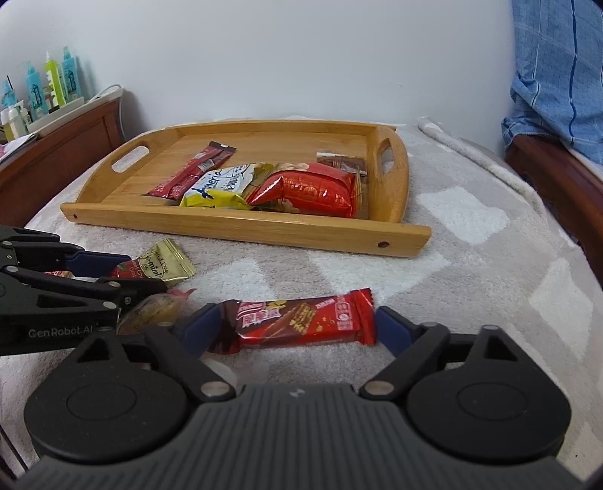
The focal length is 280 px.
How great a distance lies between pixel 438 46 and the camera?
41.9 centimetres

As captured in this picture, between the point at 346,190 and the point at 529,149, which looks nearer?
the point at 346,190

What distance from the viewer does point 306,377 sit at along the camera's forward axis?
0.14 m

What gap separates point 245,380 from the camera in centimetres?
13.8

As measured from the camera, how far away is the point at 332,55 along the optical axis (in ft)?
1.60

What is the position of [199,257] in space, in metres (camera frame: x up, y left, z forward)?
(-0.013, 0.077, 0.209)

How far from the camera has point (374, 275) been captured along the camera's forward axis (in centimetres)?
18.7

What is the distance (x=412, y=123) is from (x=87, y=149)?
0.74 metres

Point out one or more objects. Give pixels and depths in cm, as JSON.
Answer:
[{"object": "red chocolate wafer bar", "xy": [302, 320], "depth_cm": 14.7}]

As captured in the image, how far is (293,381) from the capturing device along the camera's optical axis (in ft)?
0.45

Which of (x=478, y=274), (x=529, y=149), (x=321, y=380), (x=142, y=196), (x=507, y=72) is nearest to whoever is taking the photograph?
(x=321, y=380)

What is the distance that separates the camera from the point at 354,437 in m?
0.04

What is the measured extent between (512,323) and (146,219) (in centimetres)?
29.9

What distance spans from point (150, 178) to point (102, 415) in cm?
32.4

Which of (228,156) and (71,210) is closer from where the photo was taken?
(71,210)

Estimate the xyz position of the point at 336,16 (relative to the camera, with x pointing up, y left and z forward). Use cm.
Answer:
(44.7, -7.6, 42.8)

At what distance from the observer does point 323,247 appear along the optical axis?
0.661 ft

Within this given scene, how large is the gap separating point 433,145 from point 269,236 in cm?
33.3
